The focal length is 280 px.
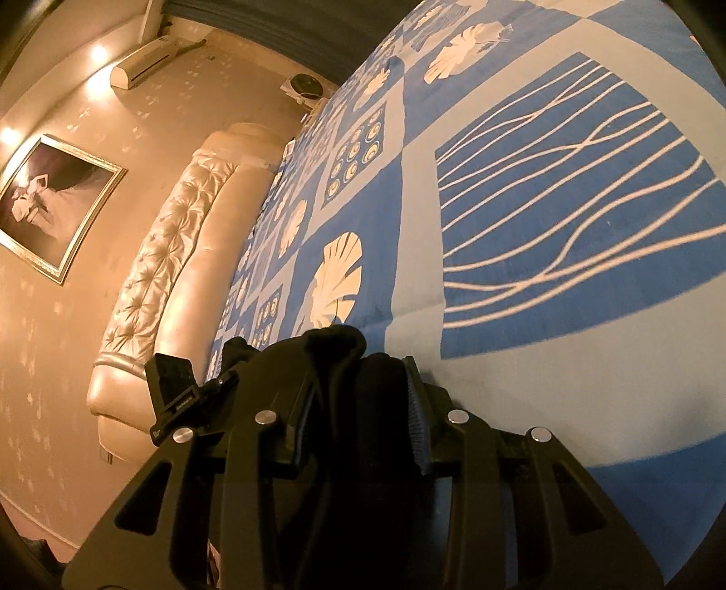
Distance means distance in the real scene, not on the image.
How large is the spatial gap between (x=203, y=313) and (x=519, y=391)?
1.265 m

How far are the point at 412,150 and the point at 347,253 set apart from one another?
0.370 feet

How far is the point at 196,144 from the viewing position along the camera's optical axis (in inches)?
61.65

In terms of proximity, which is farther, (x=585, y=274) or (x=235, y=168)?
(x=235, y=168)

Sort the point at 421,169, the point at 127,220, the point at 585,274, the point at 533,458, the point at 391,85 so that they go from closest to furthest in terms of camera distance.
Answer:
the point at 533,458, the point at 585,274, the point at 421,169, the point at 391,85, the point at 127,220

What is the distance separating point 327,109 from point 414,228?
4.098 feet

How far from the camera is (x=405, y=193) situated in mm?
209

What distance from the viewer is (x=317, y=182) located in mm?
501

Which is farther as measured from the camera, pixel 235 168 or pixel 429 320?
pixel 235 168

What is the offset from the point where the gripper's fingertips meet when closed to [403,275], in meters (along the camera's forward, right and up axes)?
(0.044, 0.024, 0.048)

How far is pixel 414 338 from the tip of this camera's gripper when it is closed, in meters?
0.032

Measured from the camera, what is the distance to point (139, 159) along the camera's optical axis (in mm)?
1312

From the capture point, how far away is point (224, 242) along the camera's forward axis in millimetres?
1238

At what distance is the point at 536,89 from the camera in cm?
11.4

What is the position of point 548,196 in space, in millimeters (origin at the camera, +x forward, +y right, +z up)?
(99, 82, 43)

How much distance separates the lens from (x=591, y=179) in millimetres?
80

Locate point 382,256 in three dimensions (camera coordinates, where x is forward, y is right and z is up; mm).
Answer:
(203, 14, 27)

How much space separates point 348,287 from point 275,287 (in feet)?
0.936

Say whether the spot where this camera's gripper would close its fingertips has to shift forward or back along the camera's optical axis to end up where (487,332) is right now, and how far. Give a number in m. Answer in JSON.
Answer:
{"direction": "back", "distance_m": 0.021}

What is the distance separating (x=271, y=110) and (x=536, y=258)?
8.578ft

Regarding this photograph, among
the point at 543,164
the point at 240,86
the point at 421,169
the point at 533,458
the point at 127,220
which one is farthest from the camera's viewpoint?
the point at 240,86

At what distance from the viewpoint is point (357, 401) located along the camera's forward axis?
108mm

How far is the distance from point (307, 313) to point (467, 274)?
0.637ft

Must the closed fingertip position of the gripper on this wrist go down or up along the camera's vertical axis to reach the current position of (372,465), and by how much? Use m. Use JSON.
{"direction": "down", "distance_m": 0.028}

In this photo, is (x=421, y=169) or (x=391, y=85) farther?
(x=391, y=85)

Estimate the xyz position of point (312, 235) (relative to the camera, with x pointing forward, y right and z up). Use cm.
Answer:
(38.8, -7.1, 8.3)

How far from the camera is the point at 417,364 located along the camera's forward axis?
135 millimetres
